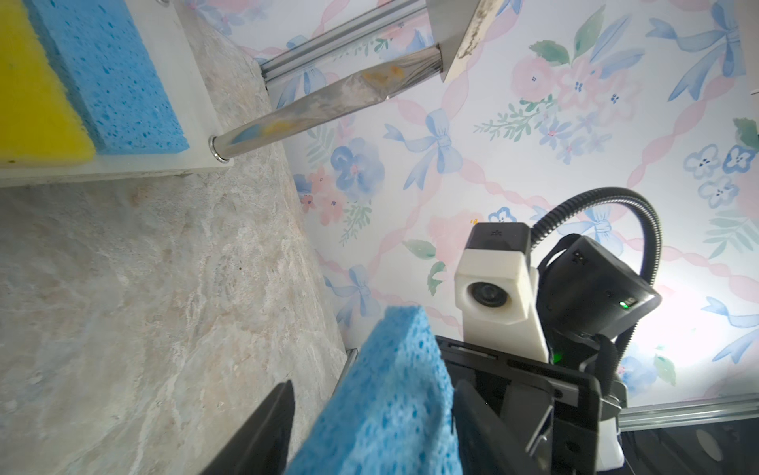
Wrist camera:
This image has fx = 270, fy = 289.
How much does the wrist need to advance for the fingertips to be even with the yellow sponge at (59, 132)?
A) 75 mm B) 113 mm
B
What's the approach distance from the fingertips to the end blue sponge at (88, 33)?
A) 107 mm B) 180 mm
B
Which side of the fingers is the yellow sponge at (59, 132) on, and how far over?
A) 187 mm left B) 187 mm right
A
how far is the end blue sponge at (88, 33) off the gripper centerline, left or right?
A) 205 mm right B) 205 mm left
B
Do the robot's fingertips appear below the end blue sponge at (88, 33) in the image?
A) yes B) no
A
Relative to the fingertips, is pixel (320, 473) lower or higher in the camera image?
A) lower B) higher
A
